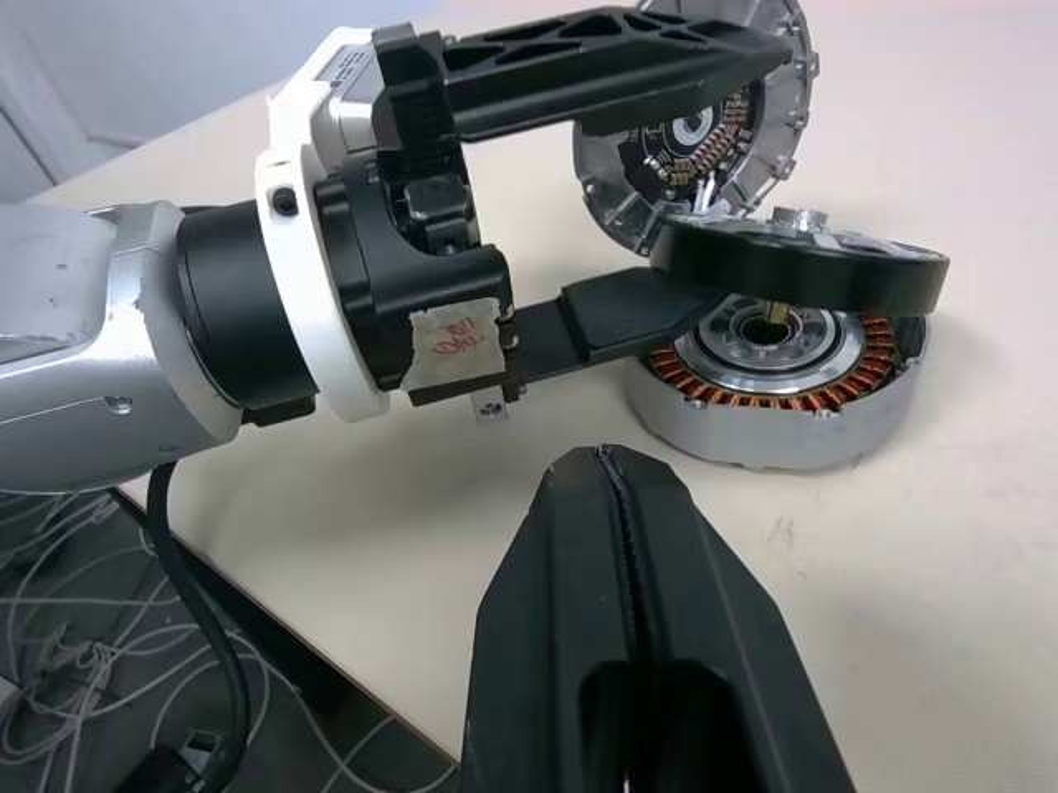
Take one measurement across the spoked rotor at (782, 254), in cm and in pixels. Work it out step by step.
True size ≈ 7.0 cm
Endpoints: (661, 230), (941, 286)
Apparent size = sqrt((941 - 661)^2 + (286 - 230)^2) = 286 px
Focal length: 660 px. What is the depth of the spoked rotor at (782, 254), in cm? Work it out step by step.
Depth = focal length * true size / apparent size = 660 * 7.0 / 286 = 16.2 cm
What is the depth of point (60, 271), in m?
0.131
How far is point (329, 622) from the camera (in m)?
0.192
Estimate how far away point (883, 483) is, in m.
0.189
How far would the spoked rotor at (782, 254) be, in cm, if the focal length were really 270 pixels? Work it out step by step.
Depth = focal length * true size / apparent size = 270 * 7.0 / 286 = 6.6 cm
